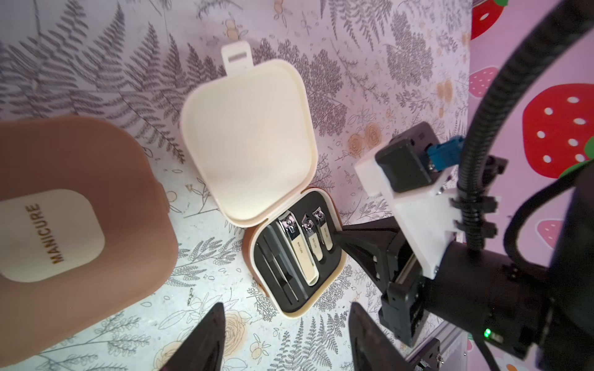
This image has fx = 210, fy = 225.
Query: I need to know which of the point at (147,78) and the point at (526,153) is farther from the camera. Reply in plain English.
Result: Of the point at (147,78) and the point at (526,153), the one sitting further away is the point at (526,153).
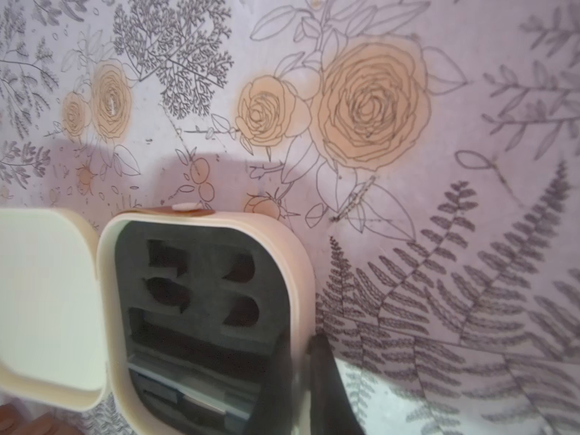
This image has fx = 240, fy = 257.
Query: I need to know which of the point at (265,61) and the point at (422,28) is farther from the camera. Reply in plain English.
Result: Of the point at (265,61) and the point at (422,28), the one sitting further away is the point at (265,61).
